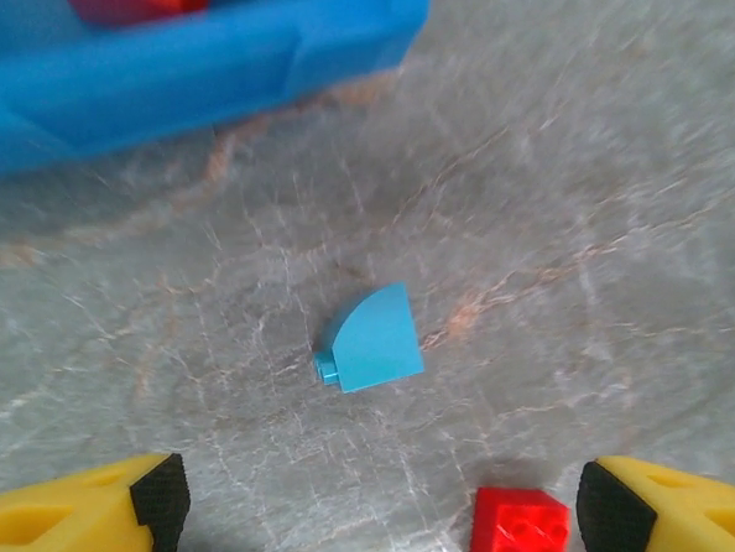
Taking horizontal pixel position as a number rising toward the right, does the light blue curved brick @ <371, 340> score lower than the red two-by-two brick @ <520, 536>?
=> yes
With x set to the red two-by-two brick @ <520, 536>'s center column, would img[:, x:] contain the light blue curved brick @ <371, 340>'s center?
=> no
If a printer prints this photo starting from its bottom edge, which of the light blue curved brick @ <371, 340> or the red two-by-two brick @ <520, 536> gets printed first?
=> the red two-by-two brick
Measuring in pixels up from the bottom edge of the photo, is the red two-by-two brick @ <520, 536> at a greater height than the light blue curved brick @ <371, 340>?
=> no
